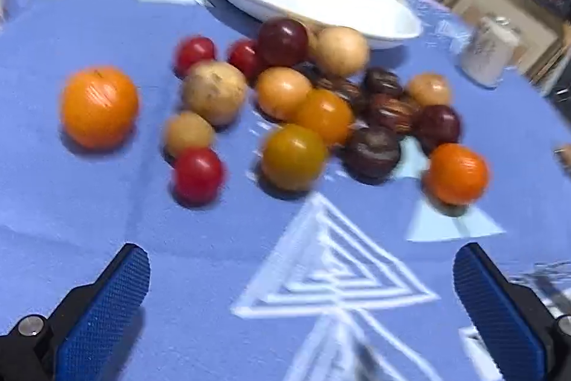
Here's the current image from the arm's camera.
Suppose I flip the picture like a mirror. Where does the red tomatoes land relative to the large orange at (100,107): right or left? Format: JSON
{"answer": "left"}
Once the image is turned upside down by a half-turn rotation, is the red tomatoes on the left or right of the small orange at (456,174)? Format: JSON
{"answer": "right"}
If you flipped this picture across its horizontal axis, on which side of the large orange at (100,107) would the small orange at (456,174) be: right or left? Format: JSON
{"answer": "right"}
